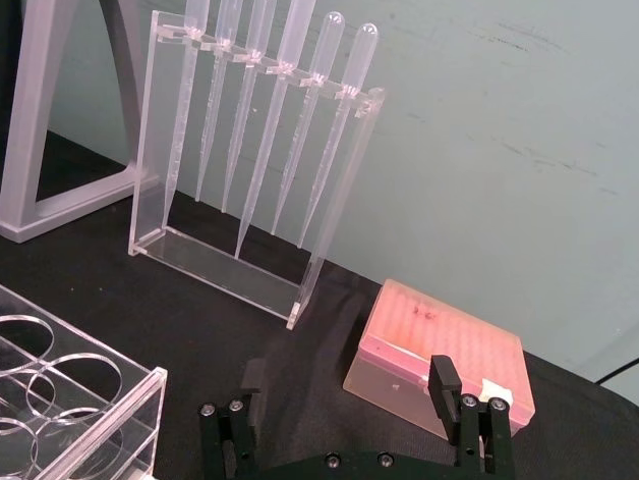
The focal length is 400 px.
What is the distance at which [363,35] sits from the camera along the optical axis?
23.6cm

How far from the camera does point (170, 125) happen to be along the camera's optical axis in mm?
305

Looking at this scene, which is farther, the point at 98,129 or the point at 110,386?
the point at 98,129

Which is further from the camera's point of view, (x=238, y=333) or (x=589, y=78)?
(x=589, y=78)

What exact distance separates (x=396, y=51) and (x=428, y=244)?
0.319m

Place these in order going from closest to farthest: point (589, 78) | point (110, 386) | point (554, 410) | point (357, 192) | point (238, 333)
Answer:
1. point (110, 386)
2. point (238, 333)
3. point (554, 410)
4. point (589, 78)
5. point (357, 192)

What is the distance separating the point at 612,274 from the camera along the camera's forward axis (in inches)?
25.26

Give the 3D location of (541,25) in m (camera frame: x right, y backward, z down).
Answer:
(0.290, -0.517, -0.279)

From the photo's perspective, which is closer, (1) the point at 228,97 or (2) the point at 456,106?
(2) the point at 456,106

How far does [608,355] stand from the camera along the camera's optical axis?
0.708 metres

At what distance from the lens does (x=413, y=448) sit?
270 mm

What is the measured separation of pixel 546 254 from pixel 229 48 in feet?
1.982

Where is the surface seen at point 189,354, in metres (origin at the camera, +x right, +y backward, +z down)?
(-0.091, -0.281, 0.080)

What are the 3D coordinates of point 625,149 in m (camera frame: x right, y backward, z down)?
(0.429, -0.558, -0.127)

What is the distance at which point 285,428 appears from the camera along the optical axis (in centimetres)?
25.5

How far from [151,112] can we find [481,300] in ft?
2.100

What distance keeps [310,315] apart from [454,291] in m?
0.467

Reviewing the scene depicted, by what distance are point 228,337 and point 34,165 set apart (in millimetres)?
196

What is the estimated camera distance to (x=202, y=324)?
305mm

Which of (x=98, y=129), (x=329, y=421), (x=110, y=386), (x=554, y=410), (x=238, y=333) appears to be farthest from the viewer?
(x=98, y=129)

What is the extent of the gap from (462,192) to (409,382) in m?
0.449

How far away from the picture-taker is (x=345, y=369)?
310 millimetres

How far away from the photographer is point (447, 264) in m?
0.716
